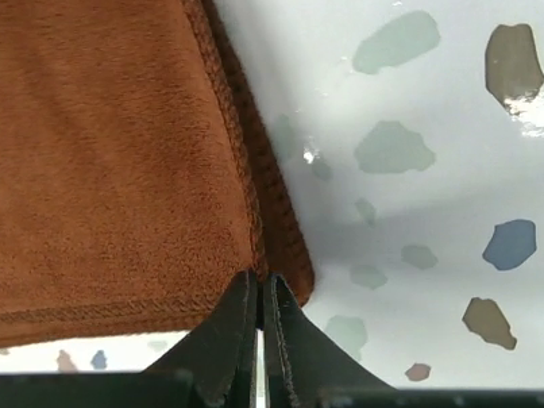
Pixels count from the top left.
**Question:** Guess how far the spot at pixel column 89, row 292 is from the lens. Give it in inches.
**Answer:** I'd estimate 7.4 in.

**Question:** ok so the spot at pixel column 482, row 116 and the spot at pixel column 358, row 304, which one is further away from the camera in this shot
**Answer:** It would be the spot at pixel column 358, row 304.

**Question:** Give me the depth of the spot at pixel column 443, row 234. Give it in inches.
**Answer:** Roughly 5.7 in.

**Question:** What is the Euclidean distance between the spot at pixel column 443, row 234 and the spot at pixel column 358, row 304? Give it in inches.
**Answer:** Best guess: 1.4 in.

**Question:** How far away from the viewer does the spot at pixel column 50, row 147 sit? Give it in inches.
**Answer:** Looks like 6.6 in.

